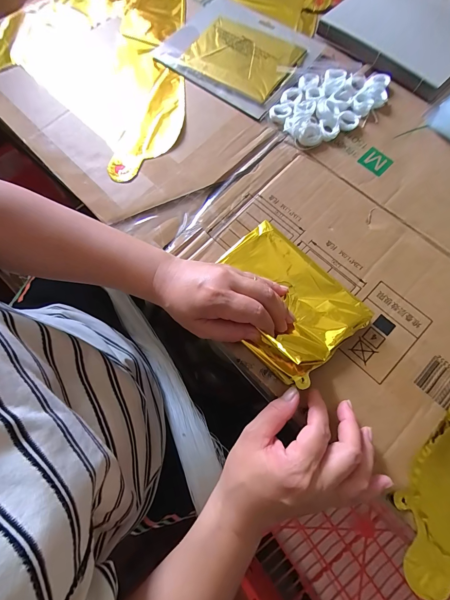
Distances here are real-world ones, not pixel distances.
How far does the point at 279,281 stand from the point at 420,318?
15.2 cm

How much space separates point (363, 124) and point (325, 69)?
11.3cm

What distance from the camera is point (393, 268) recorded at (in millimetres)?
322

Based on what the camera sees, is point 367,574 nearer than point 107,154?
No

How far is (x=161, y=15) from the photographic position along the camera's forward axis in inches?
18.75

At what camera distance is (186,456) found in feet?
1.39

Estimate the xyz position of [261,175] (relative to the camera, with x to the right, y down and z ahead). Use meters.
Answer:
(0.045, -0.156, 0.363)

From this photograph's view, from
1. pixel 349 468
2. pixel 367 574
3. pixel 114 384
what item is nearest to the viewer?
pixel 349 468

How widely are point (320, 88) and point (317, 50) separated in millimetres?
94

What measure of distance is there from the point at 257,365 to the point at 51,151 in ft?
1.25

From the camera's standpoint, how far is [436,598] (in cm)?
23.8

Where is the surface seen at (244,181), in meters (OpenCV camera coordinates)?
(0.024, -0.148, 0.359)

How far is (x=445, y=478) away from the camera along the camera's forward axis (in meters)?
0.26

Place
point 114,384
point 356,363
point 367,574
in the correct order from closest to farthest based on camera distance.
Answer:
point 356,363, point 114,384, point 367,574

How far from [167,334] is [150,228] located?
0.69m

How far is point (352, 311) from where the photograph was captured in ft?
0.96

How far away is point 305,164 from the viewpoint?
367 millimetres

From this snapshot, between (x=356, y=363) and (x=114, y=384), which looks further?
(x=114, y=384)

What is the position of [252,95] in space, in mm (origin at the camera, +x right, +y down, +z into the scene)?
(37, -282, 397)

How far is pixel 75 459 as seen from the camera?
203 millimetres

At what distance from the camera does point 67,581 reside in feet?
0.55

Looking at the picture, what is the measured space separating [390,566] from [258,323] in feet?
2.17

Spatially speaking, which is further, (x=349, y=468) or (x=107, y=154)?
(x=107, y=154)
